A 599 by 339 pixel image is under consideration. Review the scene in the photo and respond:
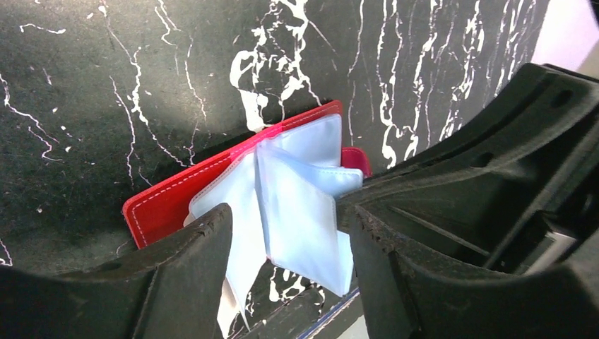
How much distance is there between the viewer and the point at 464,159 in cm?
13.3

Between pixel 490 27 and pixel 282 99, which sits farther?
pixel 490 27

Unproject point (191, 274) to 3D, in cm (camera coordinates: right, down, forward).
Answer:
(-2.9, 2.9, 8.6)

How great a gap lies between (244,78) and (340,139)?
8.6 centimetres

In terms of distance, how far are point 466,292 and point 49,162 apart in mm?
153

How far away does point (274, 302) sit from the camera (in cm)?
26.4

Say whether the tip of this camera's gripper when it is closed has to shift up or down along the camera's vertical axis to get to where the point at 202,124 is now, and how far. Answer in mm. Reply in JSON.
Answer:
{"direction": "up", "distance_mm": 43}

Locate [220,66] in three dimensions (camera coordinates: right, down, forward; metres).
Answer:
(-0.038, -0.056, 0.160)

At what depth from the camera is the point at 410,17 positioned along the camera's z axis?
0.248m

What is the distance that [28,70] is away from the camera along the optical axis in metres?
0.112

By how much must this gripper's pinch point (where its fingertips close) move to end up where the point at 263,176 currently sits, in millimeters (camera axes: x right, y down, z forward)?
(-16, -15, 33)

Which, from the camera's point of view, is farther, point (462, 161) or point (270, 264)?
point (270, 264)

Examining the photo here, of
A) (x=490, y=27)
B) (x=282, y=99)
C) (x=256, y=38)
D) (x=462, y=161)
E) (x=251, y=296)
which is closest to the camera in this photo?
(x=462, y=161)

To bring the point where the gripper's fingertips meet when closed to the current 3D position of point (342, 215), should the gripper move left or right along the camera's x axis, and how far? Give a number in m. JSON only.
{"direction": "right", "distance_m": 0.028}

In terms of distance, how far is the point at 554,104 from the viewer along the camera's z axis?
11.1cm

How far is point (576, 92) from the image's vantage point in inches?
4.15

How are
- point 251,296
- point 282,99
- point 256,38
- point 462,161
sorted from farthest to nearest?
point 251,296 > point 282,99 > point 256,38 > point 462,161

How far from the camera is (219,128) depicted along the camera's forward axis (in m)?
0.172

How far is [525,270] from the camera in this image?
4.89 inches

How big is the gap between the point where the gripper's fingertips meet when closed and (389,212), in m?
0.050

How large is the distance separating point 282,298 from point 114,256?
15.5 centimetres

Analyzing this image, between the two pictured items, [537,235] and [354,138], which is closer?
[537,235]

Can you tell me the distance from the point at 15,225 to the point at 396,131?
282 mm

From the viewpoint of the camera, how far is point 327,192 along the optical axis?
0.536ft

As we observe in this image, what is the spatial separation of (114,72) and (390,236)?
13.0 centimetres

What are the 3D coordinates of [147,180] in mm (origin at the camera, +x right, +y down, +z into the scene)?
(-75, 4, 156)
